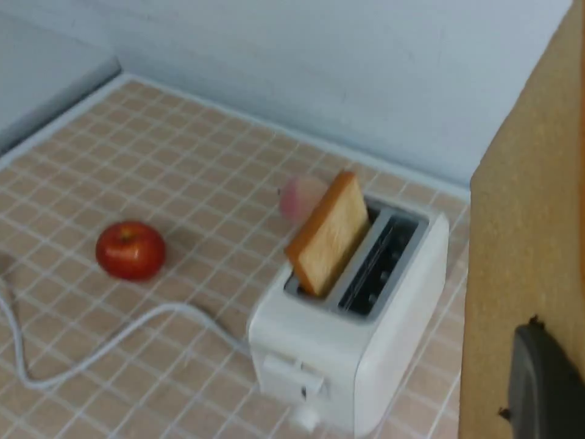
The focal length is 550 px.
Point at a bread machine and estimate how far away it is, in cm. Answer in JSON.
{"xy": [351, 330], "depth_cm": 46.8}
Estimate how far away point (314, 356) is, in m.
0.464
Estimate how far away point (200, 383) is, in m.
0.622
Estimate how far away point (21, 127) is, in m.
0.939
